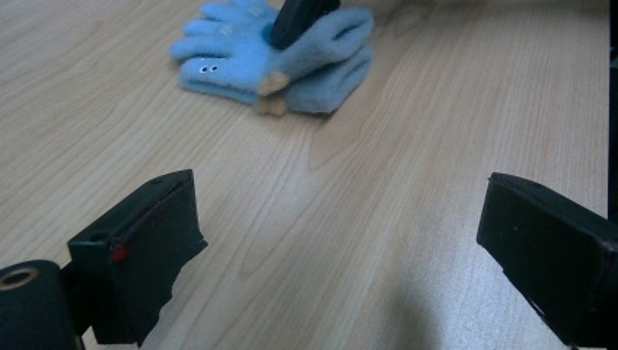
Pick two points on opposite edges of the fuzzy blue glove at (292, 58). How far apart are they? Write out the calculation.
Actual size ≈ 12.5 cm
Edge pixels: (171, 48), (367, 65)
Size in the image = √((367 - 171)² + (65 - 48)²) = 197 px
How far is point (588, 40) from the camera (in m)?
0.204
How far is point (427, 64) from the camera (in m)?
0.197
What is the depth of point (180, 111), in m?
0.184
